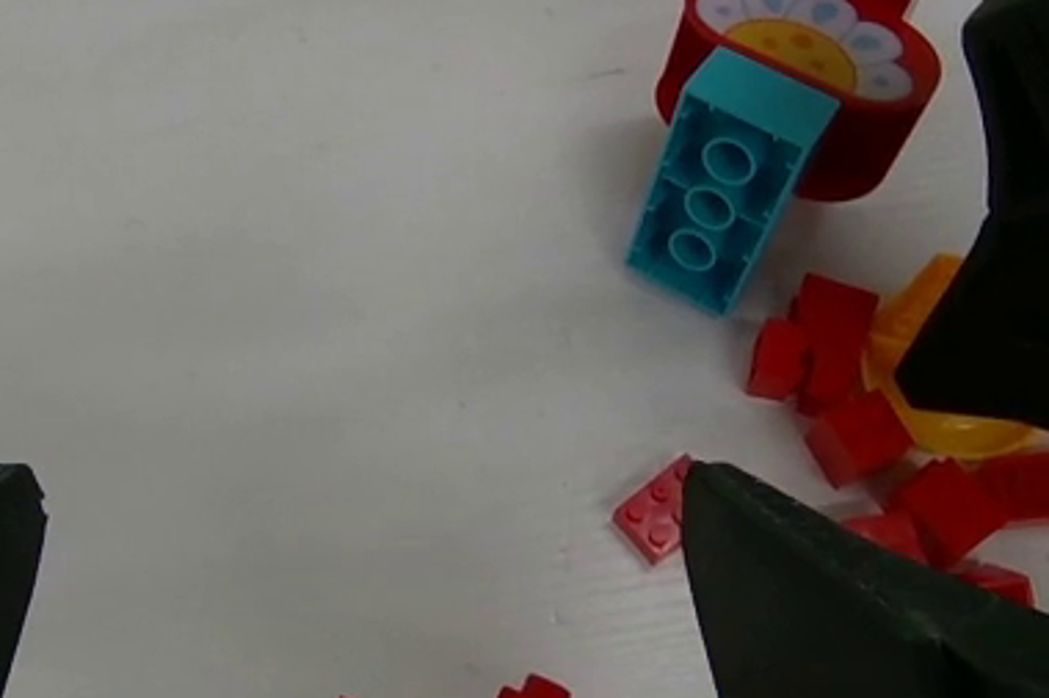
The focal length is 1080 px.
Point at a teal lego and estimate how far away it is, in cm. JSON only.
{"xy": [746, 133], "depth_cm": 24.5}
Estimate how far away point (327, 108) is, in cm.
33.1
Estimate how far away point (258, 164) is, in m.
0.327
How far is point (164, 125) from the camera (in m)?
0.336
